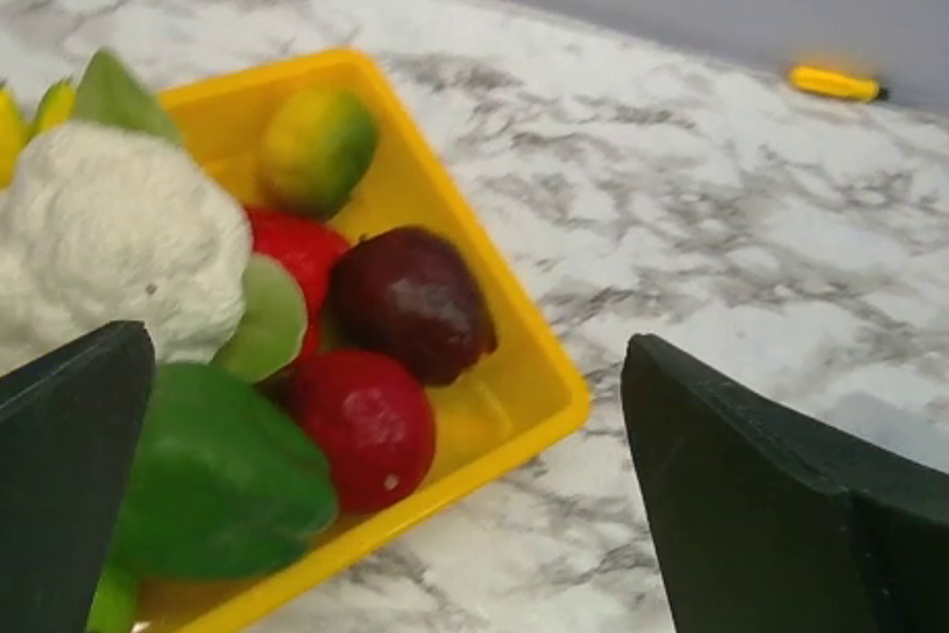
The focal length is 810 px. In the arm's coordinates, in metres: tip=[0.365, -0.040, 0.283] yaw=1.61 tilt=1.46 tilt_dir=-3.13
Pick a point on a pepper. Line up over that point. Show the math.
Pepper: at (230, 497)
Where the gripper would land: (247, 567)
Offset right in the picture ≈ -0.012 m
Offset up in the picture ≈ 0.016 m
Picture right, in the arm's axes = (cos(yaw), sin(yaw)) = (cos(1.61), sin(1.61)) = (-0.039, 0.999)
Picture up, in the arm's axes = (-sin(yaw), cos(yaw)) = (-0.999, -0.039)
Move = offset right × picture right + offset up × picture up = -0.012 × (-0.039, 0.999) + 0.016 × (-0.999, -0.039) = (-0.016, -0.013) m
Goal = tip + move = (0.365, -0.040) + (-0.016, -0.013) = (0.349, -0.053) m
Distance to move = √((-0.016)² + (-0.013)²) = 0.021 m
Lined up to begin with (within 0.02 m)? 0.021 ≥ 0.02, so no
